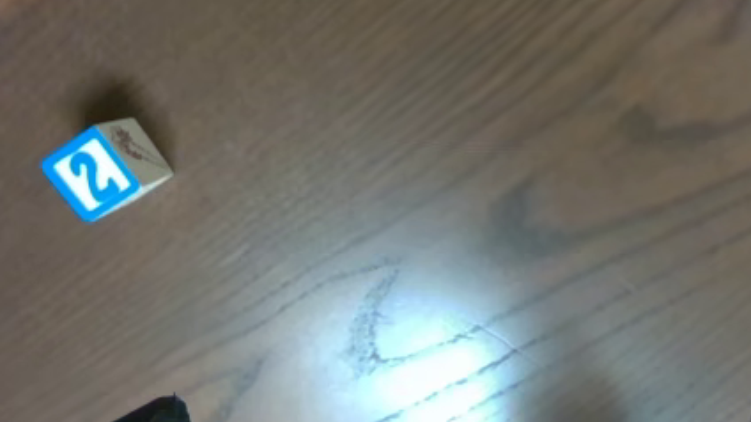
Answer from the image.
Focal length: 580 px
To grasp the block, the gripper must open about 4.0 cm.
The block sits 22.7 cm from the camera.
